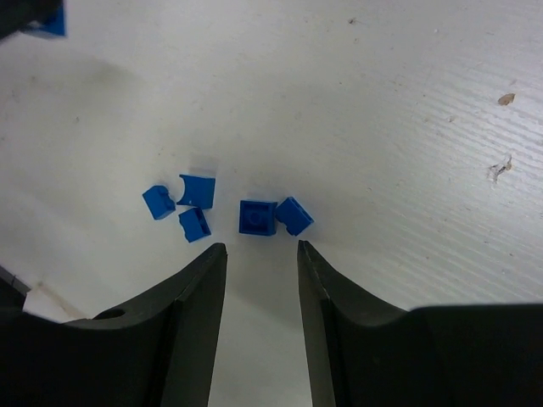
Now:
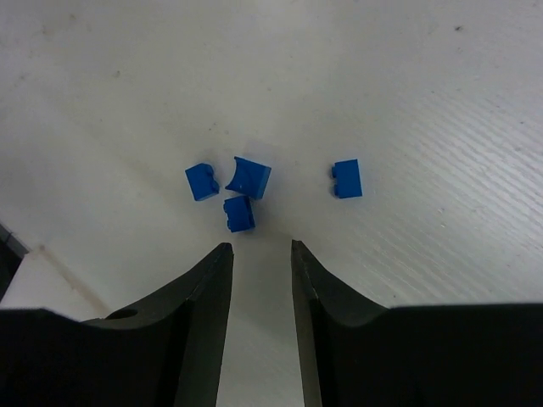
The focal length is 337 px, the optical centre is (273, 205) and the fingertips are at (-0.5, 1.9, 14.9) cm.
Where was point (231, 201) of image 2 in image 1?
[184, 214]
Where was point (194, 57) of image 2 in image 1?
[136, 93]
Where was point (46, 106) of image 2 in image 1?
[25, 159]
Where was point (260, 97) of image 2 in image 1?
[196, 118]
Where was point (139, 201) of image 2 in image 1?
[109, 227]
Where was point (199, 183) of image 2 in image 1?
[156, 203]
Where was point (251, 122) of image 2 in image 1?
[191, 141]
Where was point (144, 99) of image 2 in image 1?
[101, 138]
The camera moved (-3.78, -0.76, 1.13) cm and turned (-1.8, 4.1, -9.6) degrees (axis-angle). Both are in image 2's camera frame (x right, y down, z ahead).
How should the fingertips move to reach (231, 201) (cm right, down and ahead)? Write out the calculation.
Same point in image 1: (184, 214)
Lens distortion: small
With the camera's turn undone = (184, 214) rotated by (1.8, -4.1, 9.6) degrees = (158, 186)
Parallax in x = 158 - 231 = -73 px
Pixels from centre = 158 - 273 = -115 px
Depth = (focal length × move right - pixels from centre × move ahead) / parallax = (337 × (-3.78) - (-115) × 1.13) / (-73) = (-1273.86 - (-129.95)) / (-73) = -1143.91 / (-73) = 15.7 cm
Right of the camera = (x - centre x) × depth / focal length = (231 - 273) × 15.7 / 337 = -2.0 cm
Down from the camera = (y - centre y) × depth / focal length = (201 - 205) × 15.7 / 337 = -0.2 cm
Offset = (right, down, depth) - fingertips = (-2.0, -0.2, 15.7) - (-0.5, 1.9, 14.9) = (-1.5, -2.1, 0.8) cm
If I closed now, would that point be between the fingertips? no
